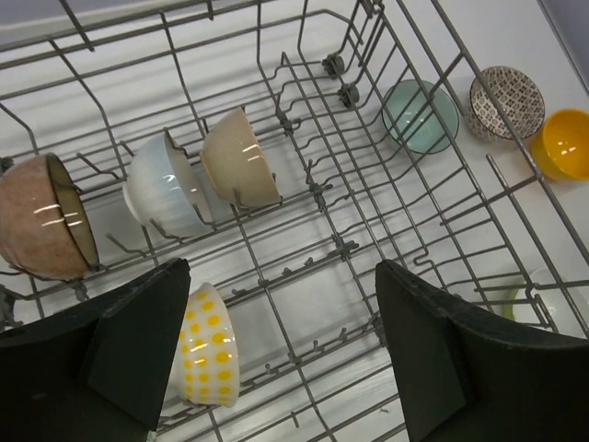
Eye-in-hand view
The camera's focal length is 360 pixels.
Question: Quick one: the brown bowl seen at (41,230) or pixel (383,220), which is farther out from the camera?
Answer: pixel (383,220)

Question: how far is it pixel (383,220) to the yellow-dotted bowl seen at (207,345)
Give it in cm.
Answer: roughly 29.3 centimetres

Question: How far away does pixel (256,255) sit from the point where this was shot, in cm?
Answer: roughly 46.6 centimetres

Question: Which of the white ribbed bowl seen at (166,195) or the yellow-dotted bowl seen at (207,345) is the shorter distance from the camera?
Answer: the yellow-dotted bowl

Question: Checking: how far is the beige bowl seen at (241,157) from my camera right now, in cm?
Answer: roughly 37.4 centimetres

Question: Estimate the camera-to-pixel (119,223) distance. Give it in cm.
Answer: roughly 44.4 centimetres

